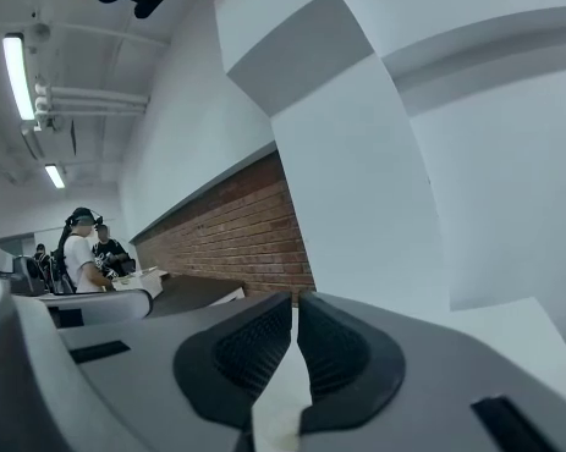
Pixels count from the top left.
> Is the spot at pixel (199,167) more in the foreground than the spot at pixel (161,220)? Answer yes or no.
yes
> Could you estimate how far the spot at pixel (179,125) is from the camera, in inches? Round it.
As far as I can tell, the spot at pixel (179,125) is 45 in from the camera.
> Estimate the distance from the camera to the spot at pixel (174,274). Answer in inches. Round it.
The spot at pixel (174,274) has a depth from the camera of 89 in.
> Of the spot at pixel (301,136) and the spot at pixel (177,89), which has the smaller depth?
Looking at the spot at pixel (301,136) and the spot at pixel (177,89), the camera sits closer to the spot at pixel (301,136).
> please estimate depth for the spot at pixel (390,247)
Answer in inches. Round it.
In camera coordinates, the spot at pixel (390,247) has a depth of 17 in.
